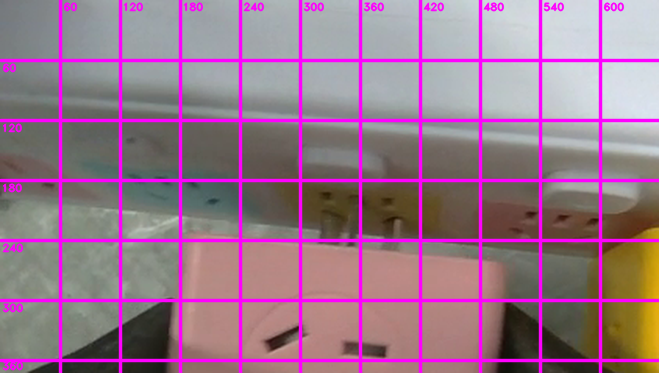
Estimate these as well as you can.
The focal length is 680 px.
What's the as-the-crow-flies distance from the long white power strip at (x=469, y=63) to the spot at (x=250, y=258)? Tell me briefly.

Estimated: 5 cm.

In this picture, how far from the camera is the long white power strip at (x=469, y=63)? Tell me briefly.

The depth is 10 cm.

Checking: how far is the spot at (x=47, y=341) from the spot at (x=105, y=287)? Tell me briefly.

I'd say 4 cm.

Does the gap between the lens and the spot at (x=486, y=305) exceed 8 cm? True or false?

True

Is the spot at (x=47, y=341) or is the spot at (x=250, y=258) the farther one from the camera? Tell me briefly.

The spot at (x=47, y=341) is deeper.

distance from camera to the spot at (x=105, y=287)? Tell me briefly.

It's 30 cm away.

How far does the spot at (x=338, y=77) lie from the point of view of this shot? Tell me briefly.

Looks like 10 cm.

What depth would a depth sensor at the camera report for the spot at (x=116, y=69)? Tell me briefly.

11 cm from the camera.

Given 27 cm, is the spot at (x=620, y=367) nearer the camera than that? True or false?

True

